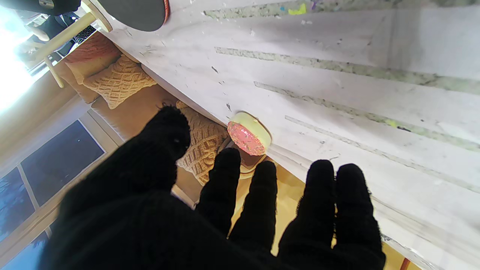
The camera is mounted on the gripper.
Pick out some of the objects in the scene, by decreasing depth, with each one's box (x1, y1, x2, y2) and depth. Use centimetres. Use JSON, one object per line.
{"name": "orange pillow", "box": [63, 32, 121, 84], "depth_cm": 78.3}
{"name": "tan knitted pillow", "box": [83, 55, 156, 109], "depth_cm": 75.0}
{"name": "brown sofa", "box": [55, 61, 202, 202], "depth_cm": 66.2}
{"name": "tan knitted pillow", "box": [177, 101, 230, 186], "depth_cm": 58.7}
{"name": "wooden stool", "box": [26, 0, 112, 88], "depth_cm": 46.5}
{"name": "pink frosted donut", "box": [228, 122, 266, 156], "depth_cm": 33.0}

